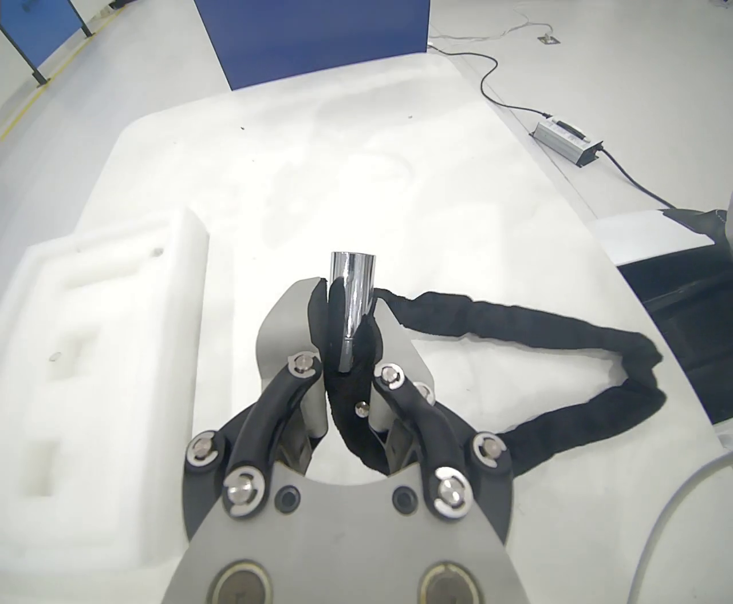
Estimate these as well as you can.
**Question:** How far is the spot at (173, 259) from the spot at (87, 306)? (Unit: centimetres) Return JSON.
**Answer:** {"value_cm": 10.1}

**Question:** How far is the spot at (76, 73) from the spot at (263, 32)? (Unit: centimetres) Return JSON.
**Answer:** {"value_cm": 382.4}

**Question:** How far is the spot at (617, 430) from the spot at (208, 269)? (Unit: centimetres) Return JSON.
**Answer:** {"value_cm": 37.1}

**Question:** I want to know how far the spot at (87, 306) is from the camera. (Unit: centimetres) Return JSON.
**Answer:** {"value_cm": 25.0}

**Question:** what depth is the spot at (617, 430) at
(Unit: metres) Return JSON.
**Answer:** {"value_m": 0.169}

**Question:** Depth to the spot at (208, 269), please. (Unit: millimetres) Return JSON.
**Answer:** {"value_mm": 289}

